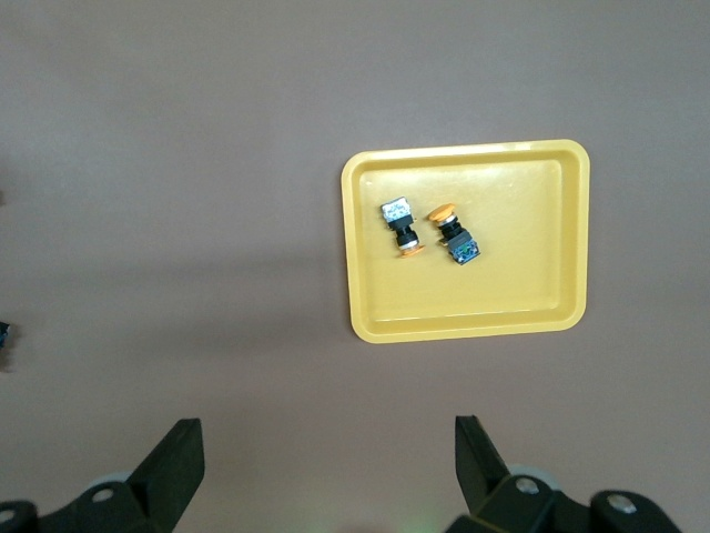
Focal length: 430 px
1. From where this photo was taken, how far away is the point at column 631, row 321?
637 millimetres
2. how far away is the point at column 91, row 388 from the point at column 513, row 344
636 millimetres
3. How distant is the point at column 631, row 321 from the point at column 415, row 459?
389 millimetres
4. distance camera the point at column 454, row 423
660 millimetres
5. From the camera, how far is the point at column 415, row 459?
670 millimetres
